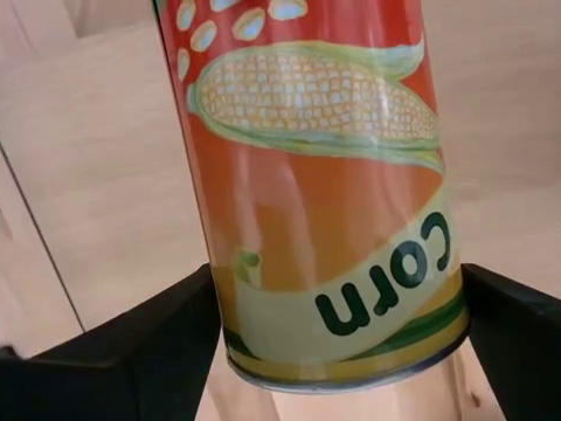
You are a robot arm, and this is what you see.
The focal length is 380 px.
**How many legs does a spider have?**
A spider has eight legs.

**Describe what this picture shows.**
A can of corn with a red and orange label is seen tilted between two black gripper fingers, above a light wooden surface.

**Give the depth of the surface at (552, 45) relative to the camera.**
About 171mm.

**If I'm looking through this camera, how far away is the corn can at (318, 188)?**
About 74mm.

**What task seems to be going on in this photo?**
A gripper seems to be picking up or placing a can of corn.

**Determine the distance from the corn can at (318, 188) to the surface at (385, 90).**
About 25mm.

